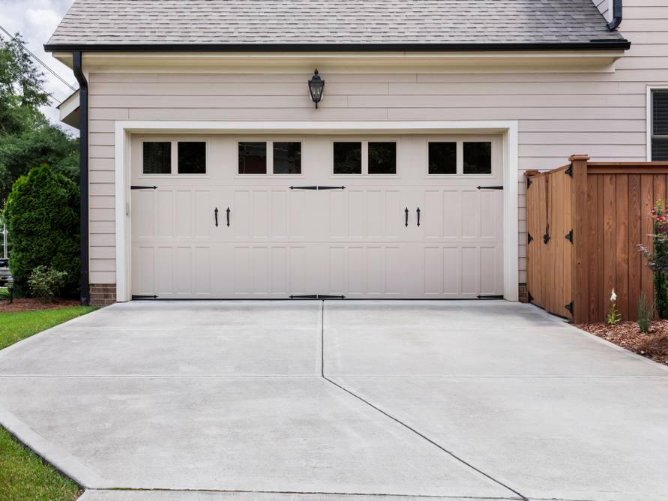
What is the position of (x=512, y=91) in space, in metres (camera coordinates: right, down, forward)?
(2.46, -2.20, 8.20)

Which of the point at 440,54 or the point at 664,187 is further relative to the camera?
the point at 440,54

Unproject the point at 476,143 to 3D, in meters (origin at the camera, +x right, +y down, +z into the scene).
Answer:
(2.03, -1.52, 8.47)

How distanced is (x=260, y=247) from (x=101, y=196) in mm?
2257

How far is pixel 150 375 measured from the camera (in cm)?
442

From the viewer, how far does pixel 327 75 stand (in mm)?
8204

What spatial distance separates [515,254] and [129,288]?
541 centimetres

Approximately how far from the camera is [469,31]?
824cm

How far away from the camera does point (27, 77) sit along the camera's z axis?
100 ft

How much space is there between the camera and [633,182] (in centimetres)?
648

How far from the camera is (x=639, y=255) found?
651cm

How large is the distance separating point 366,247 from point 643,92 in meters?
4.38

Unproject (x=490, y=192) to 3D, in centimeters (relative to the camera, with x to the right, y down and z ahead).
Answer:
(222, -82, 841)

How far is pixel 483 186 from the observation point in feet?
27.6

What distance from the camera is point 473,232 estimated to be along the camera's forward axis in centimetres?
841

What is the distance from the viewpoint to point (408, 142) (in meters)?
8.45

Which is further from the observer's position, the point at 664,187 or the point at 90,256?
the point at 90,256

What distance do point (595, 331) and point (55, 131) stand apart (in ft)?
71.9

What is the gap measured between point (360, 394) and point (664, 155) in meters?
6.58

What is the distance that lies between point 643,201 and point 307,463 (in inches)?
210
